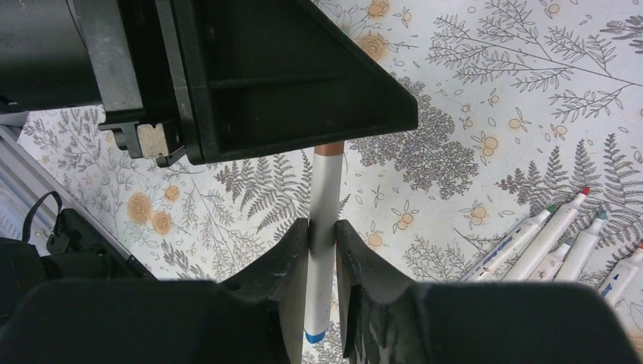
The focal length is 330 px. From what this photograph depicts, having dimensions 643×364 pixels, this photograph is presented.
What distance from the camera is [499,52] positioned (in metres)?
0.277

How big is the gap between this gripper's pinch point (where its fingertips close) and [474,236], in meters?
0.186

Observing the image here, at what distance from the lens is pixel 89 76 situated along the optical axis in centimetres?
9.9

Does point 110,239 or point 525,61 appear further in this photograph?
point 110,239

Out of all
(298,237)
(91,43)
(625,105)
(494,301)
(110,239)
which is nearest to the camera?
(494,301)

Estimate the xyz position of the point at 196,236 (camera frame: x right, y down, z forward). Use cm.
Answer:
(-14.7, 5.8, 37.6)

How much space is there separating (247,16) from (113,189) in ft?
1.333

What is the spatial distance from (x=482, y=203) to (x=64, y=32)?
0.287 metres

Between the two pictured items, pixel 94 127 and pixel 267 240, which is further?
pixel 94 127

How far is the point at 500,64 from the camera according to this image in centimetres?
27.6

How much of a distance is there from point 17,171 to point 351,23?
1.733ft

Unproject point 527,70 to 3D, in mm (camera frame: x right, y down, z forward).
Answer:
(168, -96, 270)

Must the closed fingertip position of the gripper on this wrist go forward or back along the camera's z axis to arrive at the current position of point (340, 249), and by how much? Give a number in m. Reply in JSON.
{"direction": "back", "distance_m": 0.036}

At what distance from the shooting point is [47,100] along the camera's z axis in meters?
0.105

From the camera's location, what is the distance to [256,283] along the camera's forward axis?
0.076 m

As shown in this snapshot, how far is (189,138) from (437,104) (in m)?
0.247

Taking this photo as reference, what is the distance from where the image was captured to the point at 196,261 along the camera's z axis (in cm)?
37.6

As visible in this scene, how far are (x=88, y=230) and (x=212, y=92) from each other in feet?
1.413

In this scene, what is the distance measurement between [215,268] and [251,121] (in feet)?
0.965

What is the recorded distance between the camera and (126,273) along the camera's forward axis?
0.401 meters

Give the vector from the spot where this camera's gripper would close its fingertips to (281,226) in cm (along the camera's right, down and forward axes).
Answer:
(-4.4, 2.4, 19.1)

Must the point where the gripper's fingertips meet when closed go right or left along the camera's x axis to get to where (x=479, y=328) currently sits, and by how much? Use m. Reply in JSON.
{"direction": "right", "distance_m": 0.016}

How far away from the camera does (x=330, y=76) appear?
117 millimetres

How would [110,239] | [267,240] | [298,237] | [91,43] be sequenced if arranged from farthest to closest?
1. [110,239]
2. [267,240]
3. [298,237]
4. [91,43]

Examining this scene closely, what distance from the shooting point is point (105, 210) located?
0.425 metres

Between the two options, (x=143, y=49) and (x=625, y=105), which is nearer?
(x=143, y=49)

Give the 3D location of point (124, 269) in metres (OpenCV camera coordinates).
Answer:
(-0.247, 0.103, 0.401)
